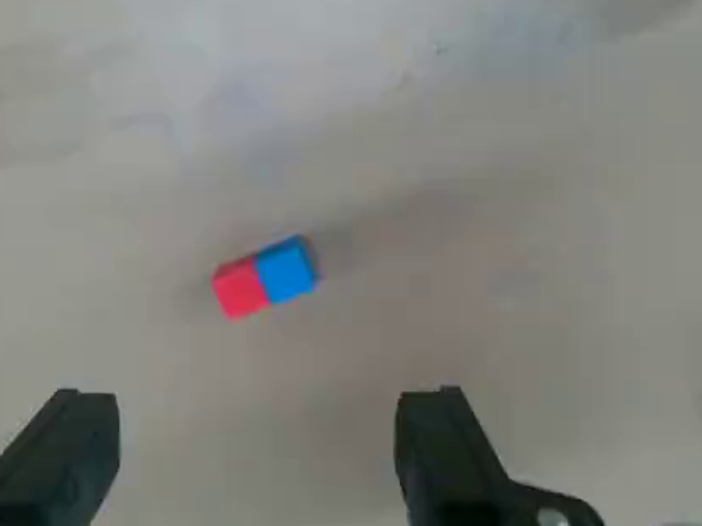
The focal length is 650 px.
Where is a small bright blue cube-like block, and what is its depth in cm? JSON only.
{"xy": [286, 264], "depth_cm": 48.2}
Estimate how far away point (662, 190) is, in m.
0.508
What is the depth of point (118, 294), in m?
0.526
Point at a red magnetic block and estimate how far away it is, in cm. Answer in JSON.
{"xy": [237, 283], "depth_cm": 48.3}
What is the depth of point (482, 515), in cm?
9.8
